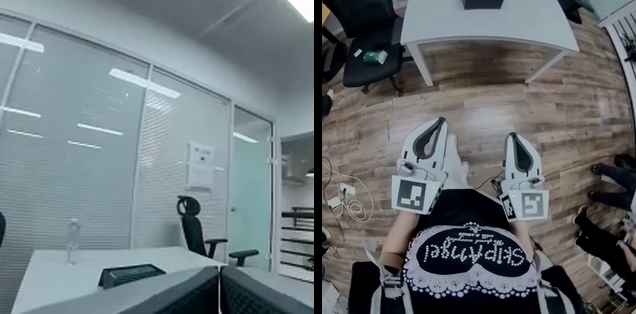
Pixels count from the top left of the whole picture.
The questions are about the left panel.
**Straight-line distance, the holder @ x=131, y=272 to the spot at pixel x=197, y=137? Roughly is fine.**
About 1.7 meters.

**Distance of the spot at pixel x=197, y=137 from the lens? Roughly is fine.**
That's 2.2 meters.

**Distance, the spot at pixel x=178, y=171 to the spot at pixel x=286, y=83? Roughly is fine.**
It comes to 2.4 meters.

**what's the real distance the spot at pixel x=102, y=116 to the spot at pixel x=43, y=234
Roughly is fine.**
Somewhere around 1.0 meters.

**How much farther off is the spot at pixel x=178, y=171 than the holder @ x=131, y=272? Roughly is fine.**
Roughly 1.3 meters.

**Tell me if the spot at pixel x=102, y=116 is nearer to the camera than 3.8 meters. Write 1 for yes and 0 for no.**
1

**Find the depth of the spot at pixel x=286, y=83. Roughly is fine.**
Its depth is about 2.9 meters.

